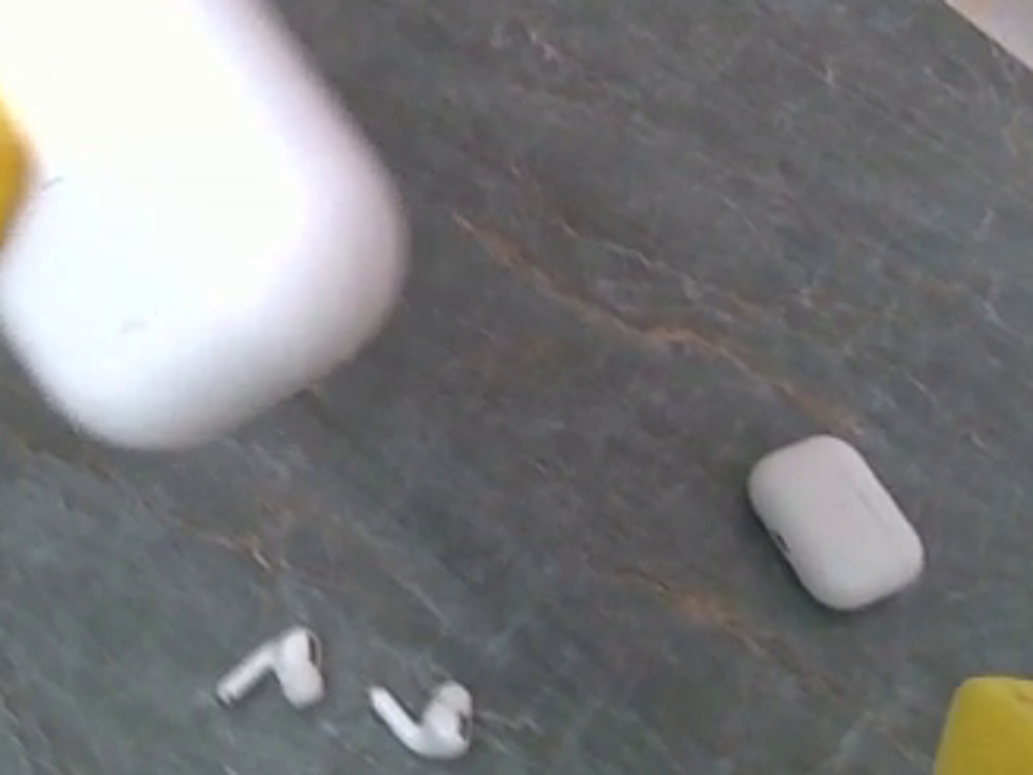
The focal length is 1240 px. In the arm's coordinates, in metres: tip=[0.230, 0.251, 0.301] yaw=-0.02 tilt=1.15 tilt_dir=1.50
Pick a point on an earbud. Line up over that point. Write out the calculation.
Earbud: pixel (439, 738)
Spot straight below the gripper: below the image
Gap right in the image ≈ 0.035 m
Gap up in the image ≈ 0.095 m
Image right, in the arm's axes = (cos(yaw), sin(yaw)) = (cos(-0.02), sin(-0.02)) = (1.000, -0.020)
Image up, in the arm's axes = (-sin(yaw), cos(yaw)) = (0.020, 1.000)
Move = gap right · image right + gap up · image up = 0.035 · (1.000, -0.020) + 0.095 · (0.020, 1.000) = (0.037, 0.094) m
Goal = tip + move = (0.230, 0.251) + (0.037, 0.094) = (0.267, 0.345) m
Length of the move = √(0.037² + 0.094²) = 0.101 m
Lined up before the move (within 0.02 m)? 0.101 ≥ 0.02, so no
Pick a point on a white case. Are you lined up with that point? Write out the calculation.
White case: pixel (206, 244)
Spot straight below the gripper: below the image
Gap right in the image ≈ -0.021 m
Gap up in the image ≈ 0.043 m
Image right, in the arm's axes = (cos(yaw), sin(yaw)) = (cos(-0.02), sin(-0.02)) = (1.000, -0.020)
Image up, in the arm's axes = (-sin(yaw), cos(yaw)) = (0.020, 1.000)
Move = gap right · image right + gap up · image up = -0.021 · (1.000, -0.020) + 0.043 · (0.020, 1.000) = (-0.020, 0.043) m
Goal = tip + move = (0.230, 0.251) + (-0.020, 0.043) = (0.210, 0.294) m
Length of the move = √((-0.020)² + 0.043²) = 0.047 m
Lined up (within 0.02 m)? 0.047 ≥ 0.02, so no
